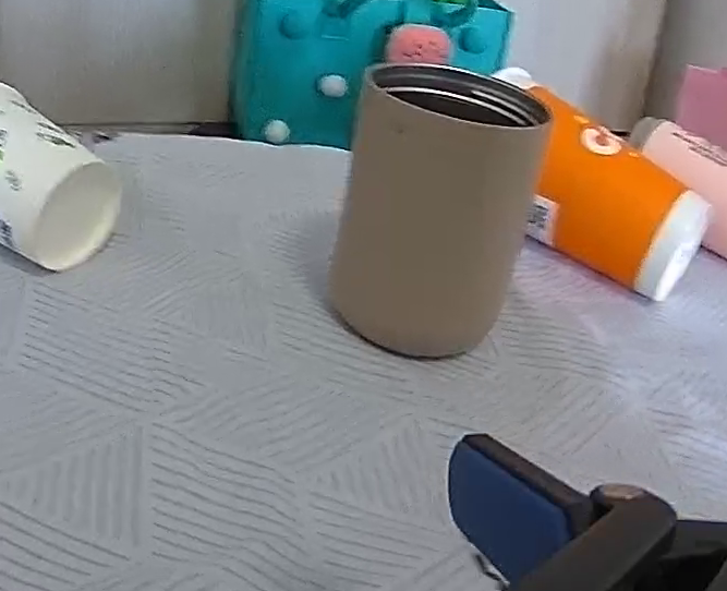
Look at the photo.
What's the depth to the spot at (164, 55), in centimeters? Its depth is about 96.2 cm.
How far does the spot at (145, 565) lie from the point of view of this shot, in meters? Close to 0.218 m.
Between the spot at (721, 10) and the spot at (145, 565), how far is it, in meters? About 1.217 m, straight-line.
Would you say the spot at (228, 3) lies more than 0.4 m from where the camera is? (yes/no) Yes.
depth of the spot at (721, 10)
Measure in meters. Looks like 1.127 m.
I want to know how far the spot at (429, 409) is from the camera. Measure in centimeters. Close to 30.7 cm.
